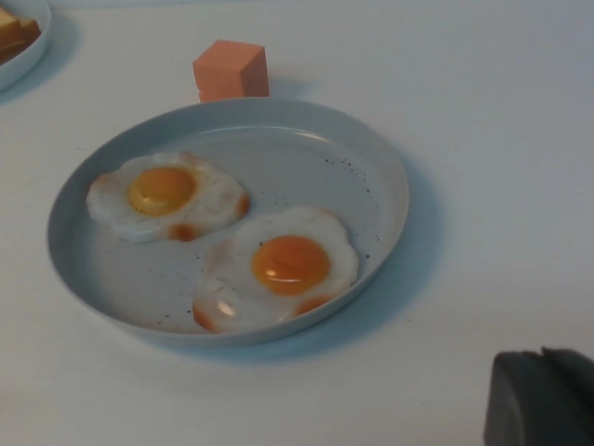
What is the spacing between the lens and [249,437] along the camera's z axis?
10.01 inches

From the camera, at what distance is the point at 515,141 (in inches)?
15.01

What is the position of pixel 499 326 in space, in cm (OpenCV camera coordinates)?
(8.8, 4.5, 28.4)

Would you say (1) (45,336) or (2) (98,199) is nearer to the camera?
(1) (45,336)

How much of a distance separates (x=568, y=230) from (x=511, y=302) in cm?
5.8

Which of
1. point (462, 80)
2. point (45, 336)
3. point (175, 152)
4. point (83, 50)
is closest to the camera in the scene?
point (45, 336)

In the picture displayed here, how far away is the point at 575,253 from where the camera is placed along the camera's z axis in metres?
0.312

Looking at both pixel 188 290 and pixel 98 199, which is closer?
pixel 188 290

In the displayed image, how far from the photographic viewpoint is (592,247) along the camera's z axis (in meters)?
0.313

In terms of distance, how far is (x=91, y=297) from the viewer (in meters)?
0.308

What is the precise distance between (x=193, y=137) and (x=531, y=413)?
1.097ft

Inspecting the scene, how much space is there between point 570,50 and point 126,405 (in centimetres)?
36.8

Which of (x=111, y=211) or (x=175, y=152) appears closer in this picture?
(x=111, y=211)

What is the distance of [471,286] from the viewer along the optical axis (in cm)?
30.2

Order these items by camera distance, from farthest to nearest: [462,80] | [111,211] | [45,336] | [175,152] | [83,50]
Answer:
[83,50], [462,80], [175,152], [111,211], [45,336]

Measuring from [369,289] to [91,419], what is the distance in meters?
0.136

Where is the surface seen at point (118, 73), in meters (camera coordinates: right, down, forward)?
(-0.133, -0.111, 0.485)

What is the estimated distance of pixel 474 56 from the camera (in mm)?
456

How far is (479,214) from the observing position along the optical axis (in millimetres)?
338

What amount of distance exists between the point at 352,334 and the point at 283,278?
0.041 metres

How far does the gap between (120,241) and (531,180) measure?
222mm

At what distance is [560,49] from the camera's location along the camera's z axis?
452 mm

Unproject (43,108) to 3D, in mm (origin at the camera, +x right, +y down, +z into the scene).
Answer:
(-178, -81, 456)
